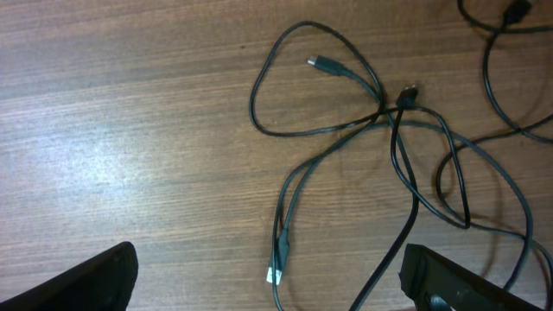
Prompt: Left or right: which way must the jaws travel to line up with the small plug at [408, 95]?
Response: right

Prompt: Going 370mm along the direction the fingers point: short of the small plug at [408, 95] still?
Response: no

